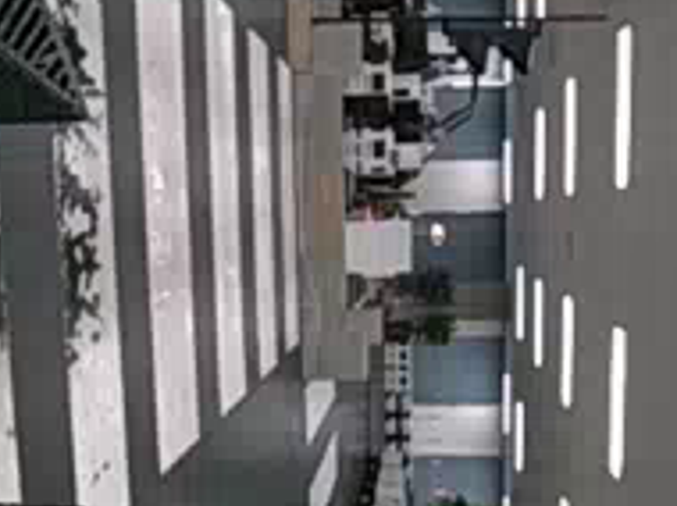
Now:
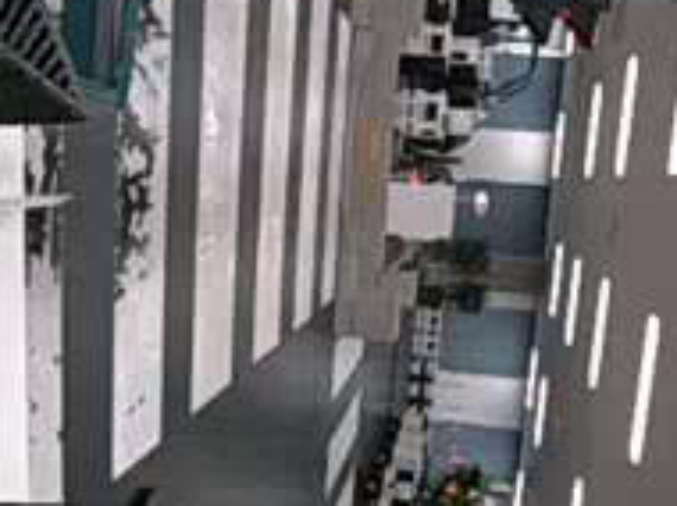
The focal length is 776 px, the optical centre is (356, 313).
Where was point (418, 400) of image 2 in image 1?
[396, 437]
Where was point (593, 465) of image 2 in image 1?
[575, 483]
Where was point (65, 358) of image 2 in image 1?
[19, 430]
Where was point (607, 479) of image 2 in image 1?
[591, 496]
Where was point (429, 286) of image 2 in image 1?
[395, 321]
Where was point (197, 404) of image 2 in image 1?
[166, 464]
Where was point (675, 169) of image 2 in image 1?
[622, 183]
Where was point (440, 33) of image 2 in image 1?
[380, 72]
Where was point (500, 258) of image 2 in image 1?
[462, 287]
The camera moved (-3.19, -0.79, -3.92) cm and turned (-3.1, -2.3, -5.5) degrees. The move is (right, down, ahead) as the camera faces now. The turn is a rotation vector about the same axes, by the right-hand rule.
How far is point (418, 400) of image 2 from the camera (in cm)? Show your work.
Same point in image 1: (396, 437)
Lens distortion: small
Corrected for the turn = (396, 437) rotated by (3.1, 2.3, 5.5) degrees = (417, 399)
Parallax in x = 417 - 418 = -1 px, too small to triangulate
Estimated depth ≈ 1434.8 cm
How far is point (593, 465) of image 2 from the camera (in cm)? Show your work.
Same point in image 1: (575, 483)
Lens distortion: small
Corrected for the turn = (575, 483) rotated by (3.1, 2.3, 5.5) degrees = (591, 463)
Parallax in x = 591 - 593 = -2 px, too small to triangulate
Estimated depth ≈ 803.1 cm
